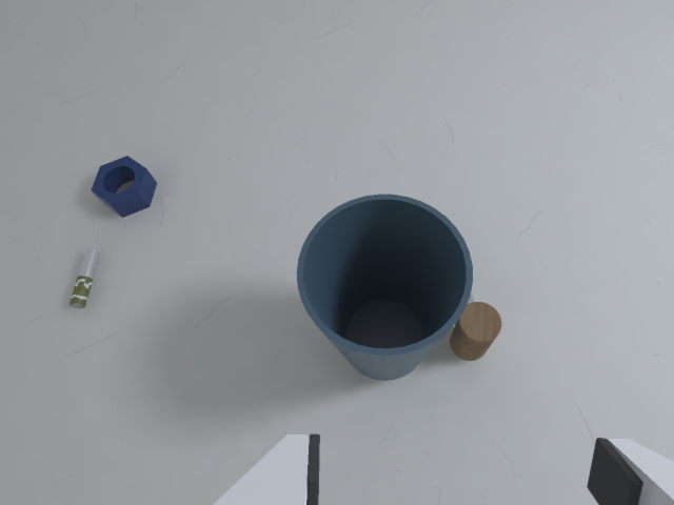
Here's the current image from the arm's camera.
viewer distance to the cylinder at 475,330 (centimeters) ... 28.8
viewer distance to the nut at 117,179 (centimeters) ... 40.2
viewer distance to the point at 557,225 (centimeters) ... 36.2
viewer distance to the cup at 384,281 (centimeters) ... 32.3
viewer distance to the battery at 84,278 (centimeters) ... 36.5
